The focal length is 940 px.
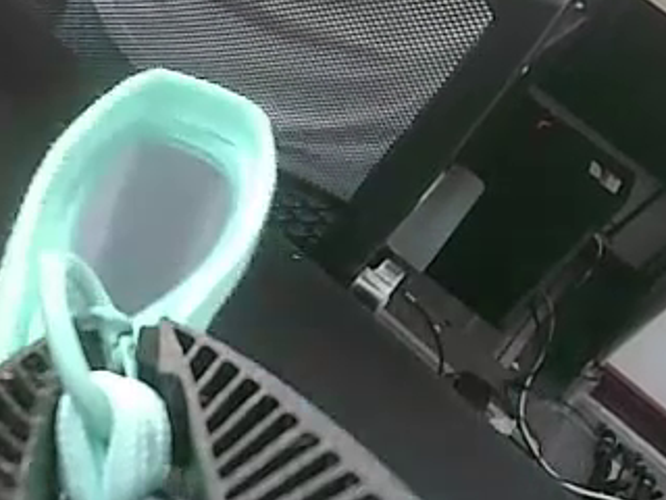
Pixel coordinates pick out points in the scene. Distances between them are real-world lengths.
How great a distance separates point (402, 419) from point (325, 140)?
290 millimetres

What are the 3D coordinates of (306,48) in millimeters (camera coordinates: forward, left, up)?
(699, 19, 149)

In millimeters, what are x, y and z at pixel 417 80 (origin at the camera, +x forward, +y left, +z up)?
(677, -59, 120)

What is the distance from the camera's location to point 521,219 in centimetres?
180.8

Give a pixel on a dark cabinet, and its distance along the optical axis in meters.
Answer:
[587,209], 1.757 meters

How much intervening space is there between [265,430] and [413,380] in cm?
42.7

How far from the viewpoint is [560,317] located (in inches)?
75.72

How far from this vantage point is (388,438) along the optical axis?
490mm

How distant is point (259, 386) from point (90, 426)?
2.2cm

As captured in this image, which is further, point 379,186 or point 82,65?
point 379,186

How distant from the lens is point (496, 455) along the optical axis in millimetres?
522

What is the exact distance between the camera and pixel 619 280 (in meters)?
1.837

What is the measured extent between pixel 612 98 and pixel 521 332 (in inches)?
19.29

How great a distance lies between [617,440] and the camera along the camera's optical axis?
6.164 feet

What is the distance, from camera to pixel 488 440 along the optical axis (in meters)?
0.527

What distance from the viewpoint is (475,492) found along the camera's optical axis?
1.622 ft
